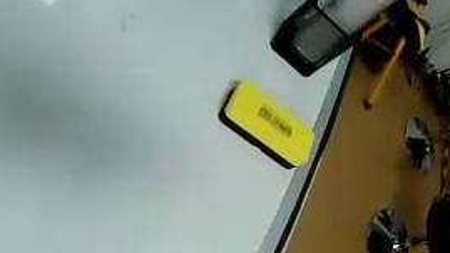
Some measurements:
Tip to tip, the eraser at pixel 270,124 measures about 11.5 cm.
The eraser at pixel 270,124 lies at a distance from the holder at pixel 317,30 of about 14.1 cm.
